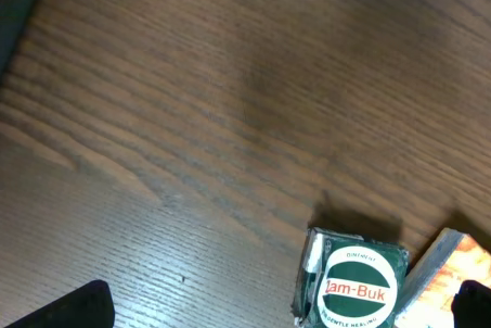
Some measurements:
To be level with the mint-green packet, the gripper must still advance 10.0 centimeters.
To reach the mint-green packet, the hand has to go right.
